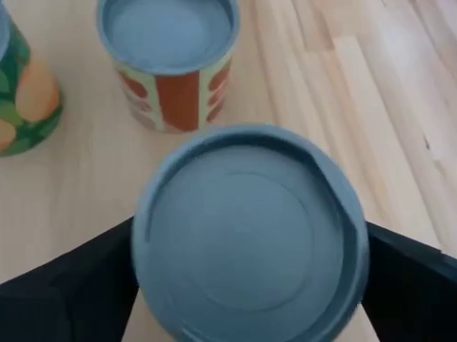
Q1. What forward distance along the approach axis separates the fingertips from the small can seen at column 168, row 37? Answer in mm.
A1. 62 mm

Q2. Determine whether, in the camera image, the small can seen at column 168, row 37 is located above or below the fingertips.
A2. above

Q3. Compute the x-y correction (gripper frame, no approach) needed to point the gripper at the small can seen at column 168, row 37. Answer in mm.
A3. 34 mm left, 65 mm up

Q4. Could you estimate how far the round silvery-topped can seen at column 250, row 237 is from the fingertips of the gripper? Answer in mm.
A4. 23 mm

